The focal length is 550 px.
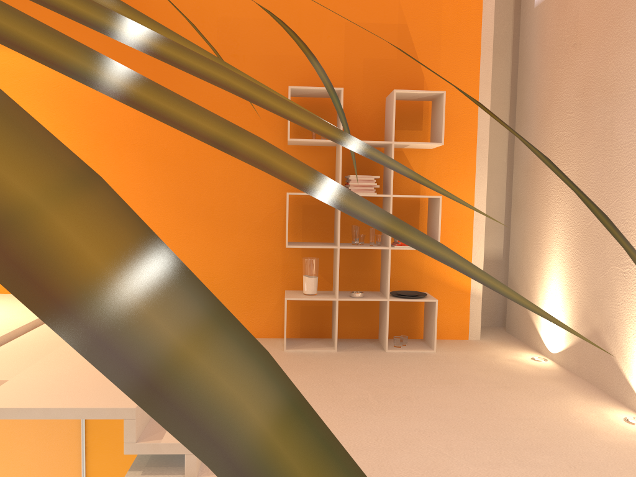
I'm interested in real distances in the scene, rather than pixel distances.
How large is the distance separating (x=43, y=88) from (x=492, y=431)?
13.4 ft

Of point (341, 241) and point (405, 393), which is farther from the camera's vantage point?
point (341, 241)

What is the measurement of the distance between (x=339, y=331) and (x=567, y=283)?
71.4 inches

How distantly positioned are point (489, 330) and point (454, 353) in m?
0.94

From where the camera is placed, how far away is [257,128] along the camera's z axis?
447cm

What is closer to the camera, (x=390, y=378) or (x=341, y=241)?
(x=390, y=378)

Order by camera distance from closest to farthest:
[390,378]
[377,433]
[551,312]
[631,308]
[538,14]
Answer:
1. [377,433]
2. [631,308]
3. [390,378]
4. [551,312]
5. [538,14]

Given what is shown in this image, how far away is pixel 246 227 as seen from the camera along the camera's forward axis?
4531mm

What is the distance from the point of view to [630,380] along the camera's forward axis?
3.20 m

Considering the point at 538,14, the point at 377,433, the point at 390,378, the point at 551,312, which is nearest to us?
the point at 377,433

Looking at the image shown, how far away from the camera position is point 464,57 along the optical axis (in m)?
4.52

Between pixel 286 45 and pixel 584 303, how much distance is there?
295 cm

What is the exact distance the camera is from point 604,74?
3518 millimetres

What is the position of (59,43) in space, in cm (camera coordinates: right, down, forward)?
(-9, -6, 18)

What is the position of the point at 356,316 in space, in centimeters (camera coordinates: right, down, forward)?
(32, 66, 463)

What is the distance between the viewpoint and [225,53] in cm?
442

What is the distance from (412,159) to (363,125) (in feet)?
1.63

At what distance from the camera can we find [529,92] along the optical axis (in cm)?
462

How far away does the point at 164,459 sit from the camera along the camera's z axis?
2454 mm

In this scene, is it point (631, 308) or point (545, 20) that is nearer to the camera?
point (631, 308)

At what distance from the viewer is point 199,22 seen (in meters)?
4.39

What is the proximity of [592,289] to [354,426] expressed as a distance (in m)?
1.89

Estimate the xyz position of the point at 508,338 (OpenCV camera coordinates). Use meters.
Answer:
(1.65, 0.87, 4.77)
